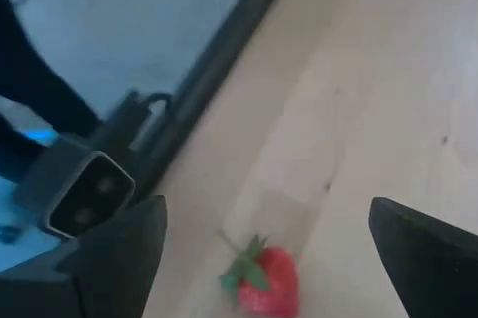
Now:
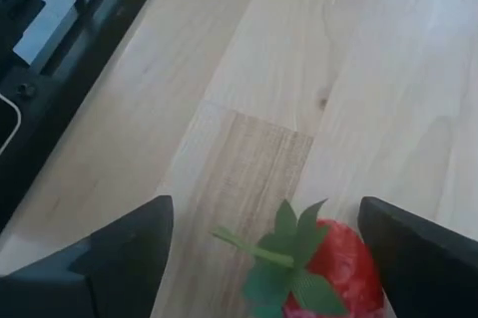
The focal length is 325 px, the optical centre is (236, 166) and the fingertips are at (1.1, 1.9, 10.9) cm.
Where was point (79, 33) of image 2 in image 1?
[167, 127]
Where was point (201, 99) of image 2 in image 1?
[247, 177]
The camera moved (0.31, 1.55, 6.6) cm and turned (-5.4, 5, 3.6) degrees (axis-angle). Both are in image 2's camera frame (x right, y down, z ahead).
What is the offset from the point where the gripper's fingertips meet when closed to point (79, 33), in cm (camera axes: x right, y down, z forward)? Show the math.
Match in image 1: (167, 127)
Lens distortion: small
Without the rotation = (167, 127) rotated by (5.4, -5, -3.6) degrees = (132, 100)
Shift in y = 100 - 33 = 67 px
Pixels from centre = 100 - 166 = -66 px
Depth = (focal length * move down - pixels from centre * move ahead) / shift = (325 * 1.55 - (-66) * 6.6) / 67 = (503.75 - (-435.6)) / 67 = 939.35 / 67 = 14.0 cm
Right of the camera ≈ -6.9 cm
Down from the camera ≈ -5.8 cm
Offset = (right, down, depth) - fingertips = (-6.9, -5.8, 14.0) - (1.1, 1.9, 10.9) = (-8.0, -7.7, 3.1) cm
If I closed now, would that point be between the fingertips? no
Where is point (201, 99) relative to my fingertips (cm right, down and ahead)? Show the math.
Match in image 1: (247, 177)
Lens distortion: small
Without the rotation = (247, 177) rotated by (5.4, -5, -3.6) degrees = (218, 147)
Shift in y = 147 - 99 = 48 px
Pixels from centre = 147 - 166 = -19 px
Depth = (focal length * move down - pixels from centre * move ahead) / shift = (325 * 1.55 - (-19) * 6.6) / 48 = (503.75 - (-125.4)) / 48 = 629.15 / 48 = 13.1 cm
Right of the camera = (x - centre x) * depth / focal length = (201 - 236) * 13.1 / 325 = -1.4 cm
Down from the camera = (y - centre y) * depth / focal length = (99 - 166) * 13.1 / 325 = -2.7 cm
Offset = (right, down, depth) - fingertips = (-1.4, -2.7, 13.1) - (1.1, 1.9, 10.9) = (-2.5, -4.6, 2.2) cm
If I closed now, would that point be between the fingertips? no
